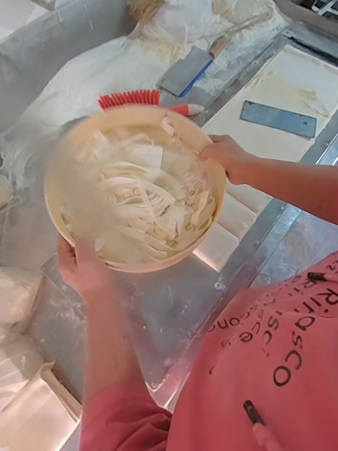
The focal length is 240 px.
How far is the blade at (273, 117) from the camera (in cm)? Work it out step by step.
Opposite edges: (242, 109), (316, 129)
True size ≈ 21.4 cm
Apparent size = sqrt((316 - 242)^2 + (129 - 109)^2) = 77 px
Distance from the camera = focal length * true size / apparent size = 240 * 21.4 / 77 = 66.7 cm
